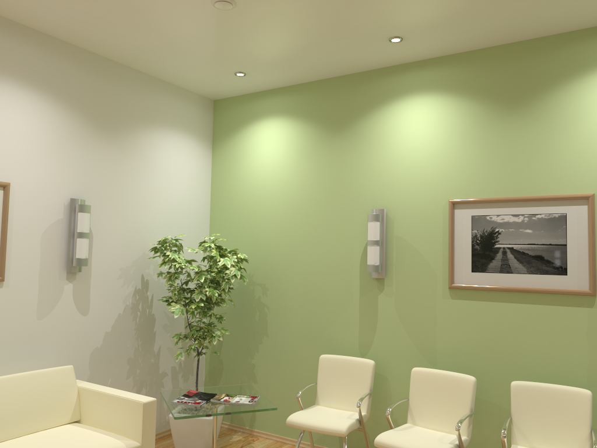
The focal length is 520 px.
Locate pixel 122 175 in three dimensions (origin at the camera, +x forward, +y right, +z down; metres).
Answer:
(4.50, -1.53, -0.42)

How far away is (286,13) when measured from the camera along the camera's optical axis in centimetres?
352

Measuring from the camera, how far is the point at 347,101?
4.64m

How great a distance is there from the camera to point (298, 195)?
4.85 meters

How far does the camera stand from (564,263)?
3.61 meters

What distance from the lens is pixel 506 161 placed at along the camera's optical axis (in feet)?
12.7

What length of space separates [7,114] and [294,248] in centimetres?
255

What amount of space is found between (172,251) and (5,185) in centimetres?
141

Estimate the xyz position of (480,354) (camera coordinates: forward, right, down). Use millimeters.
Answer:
(3875, 1365, 977)

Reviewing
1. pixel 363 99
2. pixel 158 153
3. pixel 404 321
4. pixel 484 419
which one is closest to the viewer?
pixel 484 419

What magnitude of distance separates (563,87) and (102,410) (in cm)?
395

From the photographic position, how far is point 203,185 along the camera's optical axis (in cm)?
536

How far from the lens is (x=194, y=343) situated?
460cm

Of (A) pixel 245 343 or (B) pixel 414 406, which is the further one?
(A) pixel 245 343

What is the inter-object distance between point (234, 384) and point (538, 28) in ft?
13.3

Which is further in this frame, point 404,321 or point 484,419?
point 404,321

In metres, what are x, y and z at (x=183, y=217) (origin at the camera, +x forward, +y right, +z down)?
(5.12, -1.13, -0.07)

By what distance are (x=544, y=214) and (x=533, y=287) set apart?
529 millimetres

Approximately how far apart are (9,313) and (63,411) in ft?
2.60

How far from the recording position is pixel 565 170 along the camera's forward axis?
365cm

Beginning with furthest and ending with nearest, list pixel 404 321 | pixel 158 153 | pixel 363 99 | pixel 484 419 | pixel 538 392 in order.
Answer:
pixel 158 153 → pixel 363 99 → pixel 404 321 → pixel 484 419 → pixel 538 392

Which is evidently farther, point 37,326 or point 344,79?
point 344,79

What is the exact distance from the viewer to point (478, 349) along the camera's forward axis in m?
3.88
